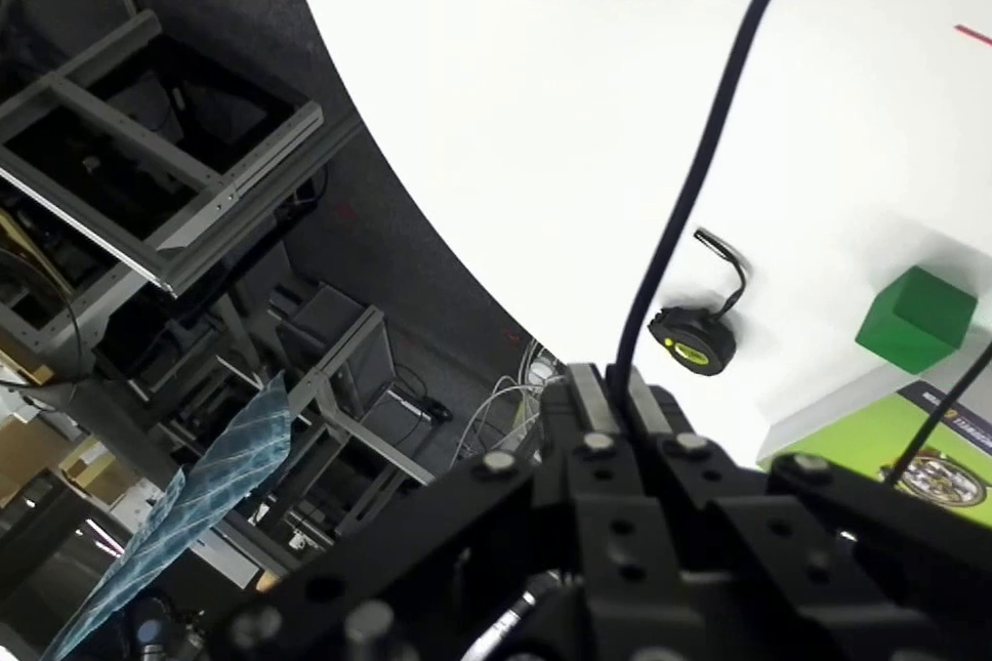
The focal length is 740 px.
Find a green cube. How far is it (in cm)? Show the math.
Position in the image: (920, 312)
Edges: (895, 364), (940, 279)
Size in pixels = sqrt((940 - 895)**2 + (364 - 279)**2) = 96 px
Physical size ~ 7.1 cm
Depth = focal length * physical size / size in pixels = 740 * 7.1 / 96 = 54.7 cm
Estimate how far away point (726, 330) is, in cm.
76.0
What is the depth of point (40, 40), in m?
4.250
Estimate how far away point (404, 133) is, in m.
0.879
